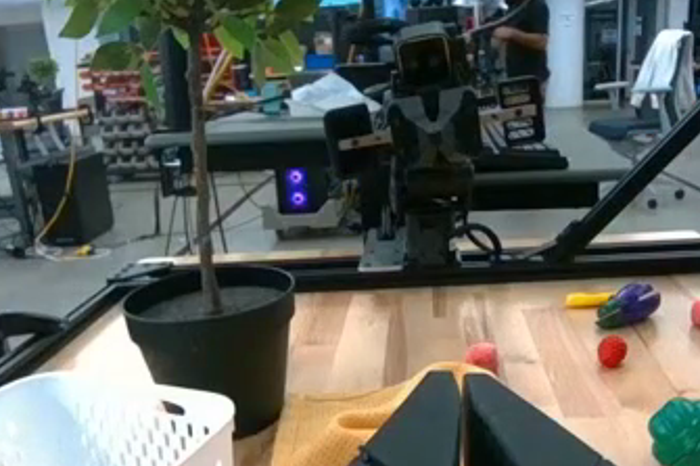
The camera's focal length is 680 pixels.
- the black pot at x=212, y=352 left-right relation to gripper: left
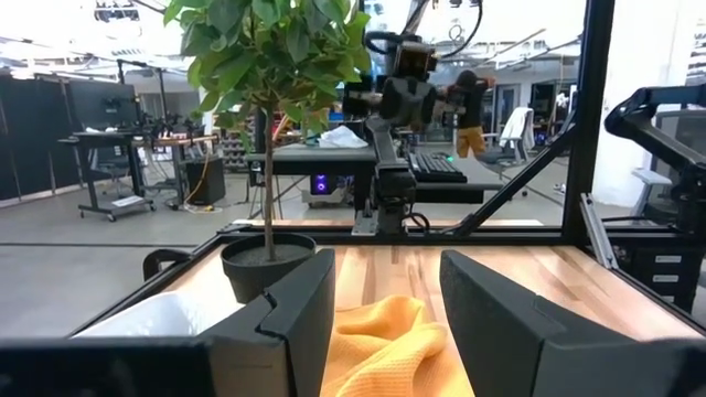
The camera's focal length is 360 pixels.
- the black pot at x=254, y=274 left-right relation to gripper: left
